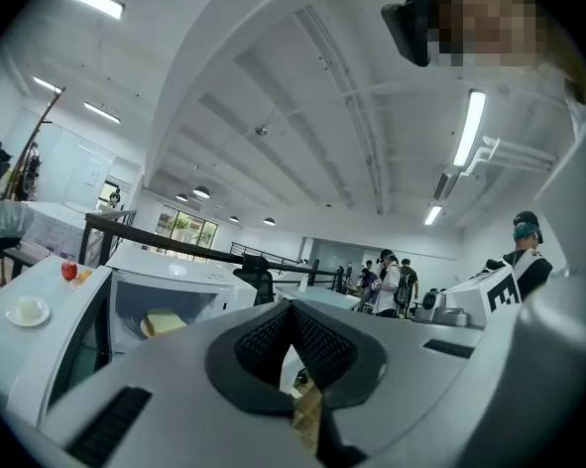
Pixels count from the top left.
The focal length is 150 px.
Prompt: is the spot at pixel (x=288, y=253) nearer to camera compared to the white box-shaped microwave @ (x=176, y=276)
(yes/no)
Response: No

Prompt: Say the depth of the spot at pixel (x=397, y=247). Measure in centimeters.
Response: The distance between the lens and the spot at pixel (x=397, y=247) is 448.4 cm.

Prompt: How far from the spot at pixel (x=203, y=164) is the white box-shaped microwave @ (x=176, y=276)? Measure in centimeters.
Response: Measured point to point, the white box-shaped microwave @ (x=176, y=276) and the spot at pixel (x=203, y=164) are 530.1 cm apart.

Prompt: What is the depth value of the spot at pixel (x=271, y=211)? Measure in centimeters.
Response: Measured from the camera, the spot at pixel (x=271, y=211) is 635.5 cm away.

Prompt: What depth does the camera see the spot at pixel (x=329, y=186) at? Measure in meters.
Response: The camera is separated from the spot at pixel (x=329, y=186) by 4.502 m.

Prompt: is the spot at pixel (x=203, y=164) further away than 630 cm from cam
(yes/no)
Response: No

